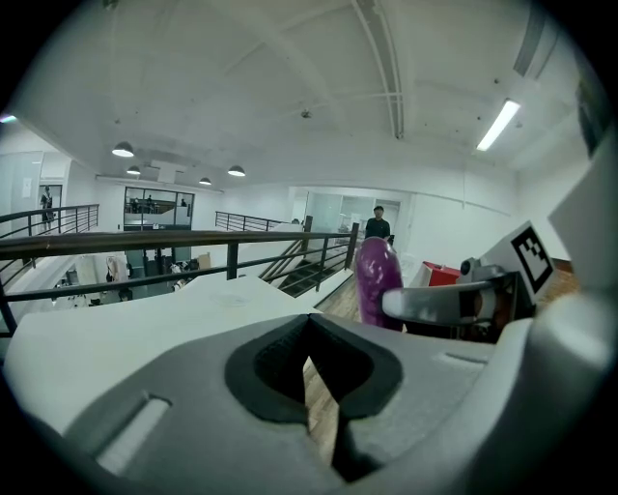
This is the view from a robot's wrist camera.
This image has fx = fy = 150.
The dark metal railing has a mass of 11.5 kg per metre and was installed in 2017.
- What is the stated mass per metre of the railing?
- 11.5 kg per metre
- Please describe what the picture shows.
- The picture shows a wide-angle view past a grey and black gripper towards a glossy purple object on a white surface, with dark railings, a standing person and a white-walled interior beyond.
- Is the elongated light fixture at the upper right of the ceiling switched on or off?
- The elongated light fixture is switched on.
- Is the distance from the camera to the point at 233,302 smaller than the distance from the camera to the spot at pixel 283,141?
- yes
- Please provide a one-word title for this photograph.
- Workspace
